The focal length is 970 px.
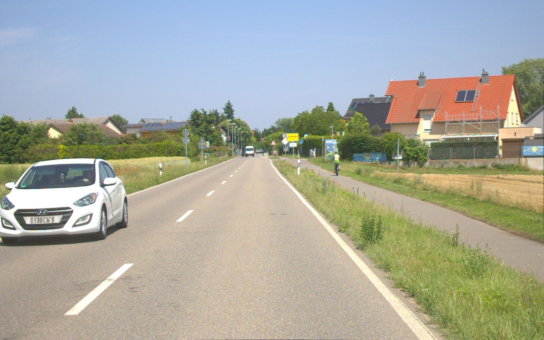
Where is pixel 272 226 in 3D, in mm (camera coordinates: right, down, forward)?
(51, 1184, 19359)

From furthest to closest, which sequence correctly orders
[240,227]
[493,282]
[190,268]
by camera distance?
1. [240,227]
2. [190,268]
3. [493,282]

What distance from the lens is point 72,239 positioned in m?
17.2

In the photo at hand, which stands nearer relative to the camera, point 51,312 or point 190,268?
point 51,312

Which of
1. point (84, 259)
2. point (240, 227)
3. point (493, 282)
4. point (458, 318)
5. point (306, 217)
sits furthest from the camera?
point (306, 217)

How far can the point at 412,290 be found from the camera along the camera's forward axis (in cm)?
1033

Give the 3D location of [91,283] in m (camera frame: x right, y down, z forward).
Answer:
(-2.04, 1.33, 11.10)

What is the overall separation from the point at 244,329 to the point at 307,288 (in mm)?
2589

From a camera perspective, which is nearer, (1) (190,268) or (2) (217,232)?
(1) (190,268)

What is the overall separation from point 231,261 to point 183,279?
6.55ft

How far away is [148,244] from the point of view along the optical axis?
15.6 metres

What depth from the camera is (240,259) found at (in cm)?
1366

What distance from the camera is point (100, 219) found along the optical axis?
17.2 metres

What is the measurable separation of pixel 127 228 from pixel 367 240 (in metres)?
5.58

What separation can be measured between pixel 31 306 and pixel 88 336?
6.45 ft

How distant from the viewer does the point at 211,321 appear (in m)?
8.54

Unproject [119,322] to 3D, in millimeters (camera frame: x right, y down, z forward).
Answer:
(-1330, 1370, 8563)

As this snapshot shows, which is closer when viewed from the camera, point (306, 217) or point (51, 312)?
point (51, 312)

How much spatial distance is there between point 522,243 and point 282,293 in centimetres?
1107

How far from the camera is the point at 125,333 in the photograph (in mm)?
7977

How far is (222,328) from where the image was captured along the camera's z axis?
8263 millimetres

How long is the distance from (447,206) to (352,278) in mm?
21428

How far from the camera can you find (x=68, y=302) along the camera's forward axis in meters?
9.74
